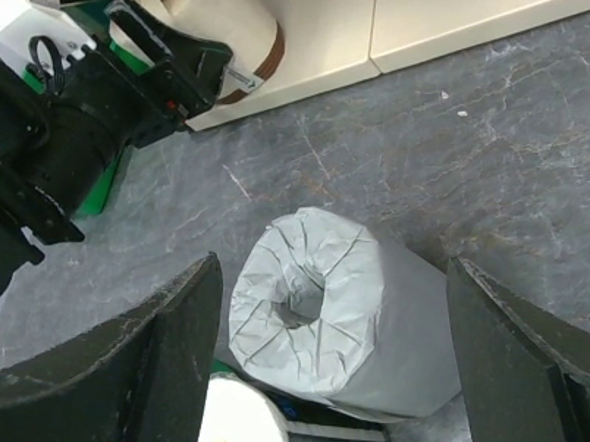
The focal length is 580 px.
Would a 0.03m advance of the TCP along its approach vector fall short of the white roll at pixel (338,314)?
Yep.
